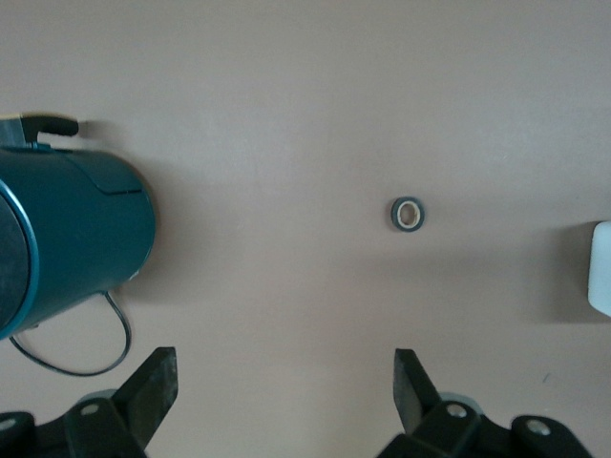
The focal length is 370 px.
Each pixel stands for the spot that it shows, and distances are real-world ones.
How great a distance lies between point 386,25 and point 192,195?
400 mm

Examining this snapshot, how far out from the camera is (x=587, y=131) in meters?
0.556

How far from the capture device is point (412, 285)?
1.980 ft

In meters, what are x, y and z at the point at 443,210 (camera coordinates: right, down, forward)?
(0.213, -0.036, 0.584)

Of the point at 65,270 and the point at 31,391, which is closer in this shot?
the point at 65,270

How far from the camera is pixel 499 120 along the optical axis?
22.09 inches

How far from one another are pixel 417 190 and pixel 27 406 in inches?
31.67

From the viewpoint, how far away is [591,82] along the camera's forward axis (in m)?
0.547

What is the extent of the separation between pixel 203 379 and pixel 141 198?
1.080 feet

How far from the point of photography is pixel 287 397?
2.114 ft

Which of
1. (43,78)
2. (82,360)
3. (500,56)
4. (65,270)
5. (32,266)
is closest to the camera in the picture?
(32,266)

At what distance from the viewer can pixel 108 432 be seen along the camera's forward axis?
0.092m

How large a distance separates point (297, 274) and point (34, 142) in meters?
0.419

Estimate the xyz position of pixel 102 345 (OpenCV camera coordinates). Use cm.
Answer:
(-36.6, 20.1, 65.3)

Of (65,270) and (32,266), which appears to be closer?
(32,266)

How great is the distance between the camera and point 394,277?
60.3 centimetres

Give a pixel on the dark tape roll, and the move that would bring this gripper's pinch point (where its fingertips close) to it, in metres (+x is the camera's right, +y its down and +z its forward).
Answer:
(409, 213), offset (0.169, -0.094, 0.420)

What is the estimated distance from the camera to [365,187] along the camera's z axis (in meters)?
0.587

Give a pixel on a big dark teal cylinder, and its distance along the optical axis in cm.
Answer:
(68, 239), 41.9 cm
